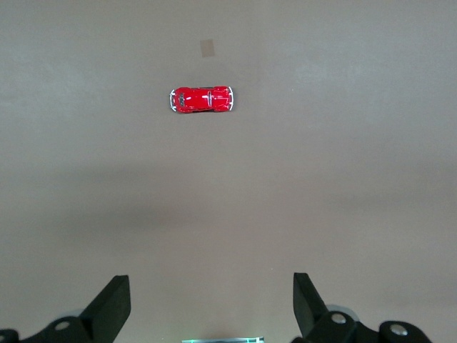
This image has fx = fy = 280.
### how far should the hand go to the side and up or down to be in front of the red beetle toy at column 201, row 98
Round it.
left: 4 centimeters / up: 17 centimeters

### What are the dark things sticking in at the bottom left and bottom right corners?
Black gripper fingers

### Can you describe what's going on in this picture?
A camera looks down on a plain, grayish surface that is mostly empty, with a small toy car sitting in the upper part and a little tan square near it. Two black gripper fingers reach in from the lower corners, and the edge of something teal shows at the bottom.

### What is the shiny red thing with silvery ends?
It is a small red toy car.

